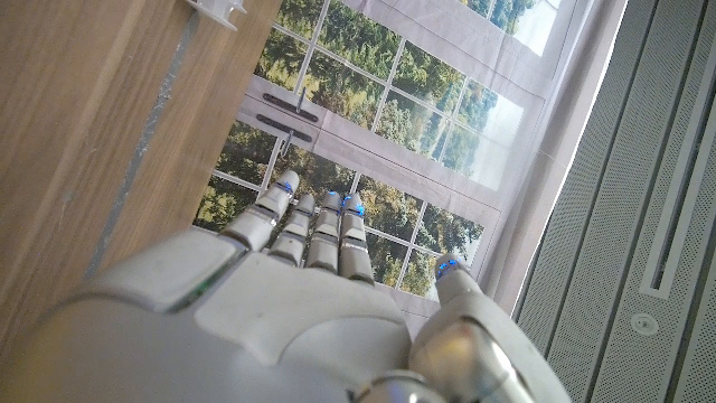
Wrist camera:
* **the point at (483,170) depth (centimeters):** 70
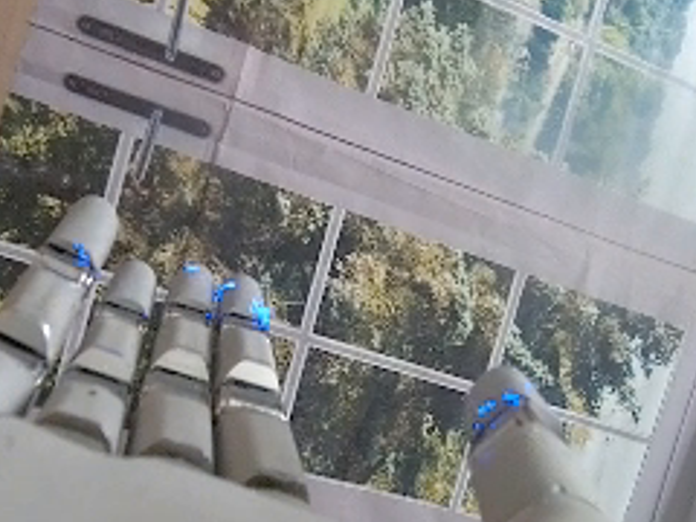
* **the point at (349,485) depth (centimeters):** 62
